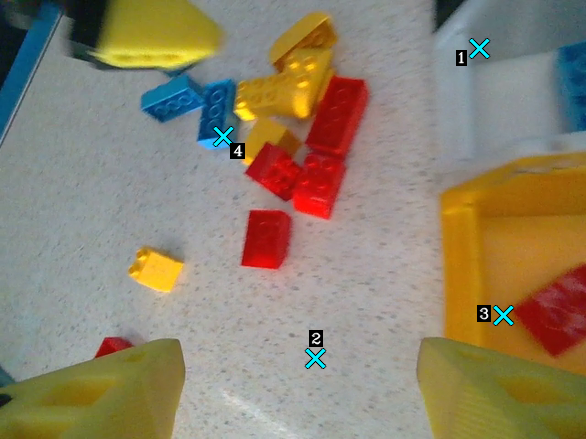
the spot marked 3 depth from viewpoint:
0.226 m
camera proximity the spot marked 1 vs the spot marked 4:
the spot marked 1
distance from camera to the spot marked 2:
0.273 m
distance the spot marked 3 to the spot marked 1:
0.185 m
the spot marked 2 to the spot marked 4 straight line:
0.210 m
